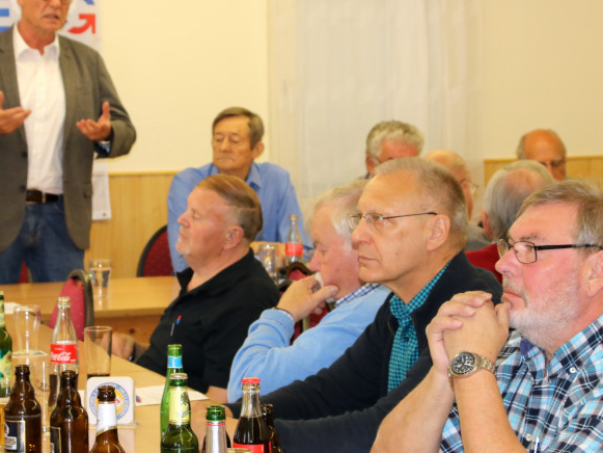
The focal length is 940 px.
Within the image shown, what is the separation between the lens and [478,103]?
708cm

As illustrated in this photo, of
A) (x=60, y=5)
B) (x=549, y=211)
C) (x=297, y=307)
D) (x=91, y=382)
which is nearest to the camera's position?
(x=549, y=211)

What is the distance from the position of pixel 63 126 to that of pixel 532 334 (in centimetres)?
364

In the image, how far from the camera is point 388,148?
540cm

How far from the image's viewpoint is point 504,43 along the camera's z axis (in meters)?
7.22

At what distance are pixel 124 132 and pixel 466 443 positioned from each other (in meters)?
3.59

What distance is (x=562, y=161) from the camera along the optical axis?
5.97 meters

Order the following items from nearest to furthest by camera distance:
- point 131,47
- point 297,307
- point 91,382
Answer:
1. point 91,382
2. point 297,307
3. point 131,47

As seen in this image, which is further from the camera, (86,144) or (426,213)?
(86,144)

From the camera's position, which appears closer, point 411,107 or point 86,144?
point 86,144

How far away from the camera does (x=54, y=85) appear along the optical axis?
5051 mm

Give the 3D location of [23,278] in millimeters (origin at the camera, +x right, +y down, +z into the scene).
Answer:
(-1617, 305, 5524)

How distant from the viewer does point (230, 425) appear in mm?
2128

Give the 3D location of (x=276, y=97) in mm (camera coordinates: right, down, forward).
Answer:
(-176, -915, 6691)

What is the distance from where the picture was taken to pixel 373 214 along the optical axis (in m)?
2.53

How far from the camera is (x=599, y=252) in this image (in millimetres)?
1848

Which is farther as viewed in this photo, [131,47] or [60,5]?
[131,47]

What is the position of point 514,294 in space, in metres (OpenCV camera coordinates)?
(0.44, 0.14, 1.93)

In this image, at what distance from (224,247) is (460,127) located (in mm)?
4000

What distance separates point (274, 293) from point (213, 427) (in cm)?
196

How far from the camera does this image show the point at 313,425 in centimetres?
207

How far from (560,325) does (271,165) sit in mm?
3724

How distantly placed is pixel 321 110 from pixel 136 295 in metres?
2.78
